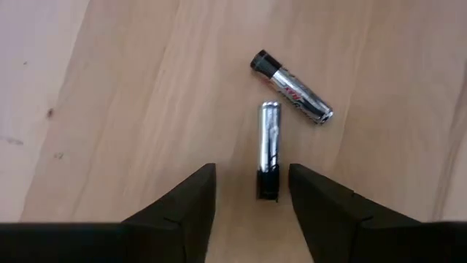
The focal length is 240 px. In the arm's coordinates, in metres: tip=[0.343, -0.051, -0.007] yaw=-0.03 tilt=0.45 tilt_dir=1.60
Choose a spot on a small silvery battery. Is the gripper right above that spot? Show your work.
Small silvery battery: at (270, 146)
Going straight down, the gripper lands at: (257, 175)
Error right in the picture ≈ 0.006 m
Error up in the picture ≈ 0.013 m
Picture right, in the arm's axes = (cos(yaw), sin(yaw)) = (cos(-0.03), sin(-0.03)) = (1.000, -0.030)
Picture up, in the arm's axes = (-sin(yaw), cos(yaw)) = (0.030, 1.000)
Move = error right × picture right + error up × picture up = 0.006 × (1.000, -0.030) + 0.013 × (0.030, 1.000) = (0.006, 0.013) m
Target = tip + move = (0.343, -0.051) + (0.006, 0.013) = (0.349, -0.038) m
Distance to move = √(0.006² + 0.013²) = 0.014 m
Lined up (within 0.02 m)? 0.014 < 0.02, so yes
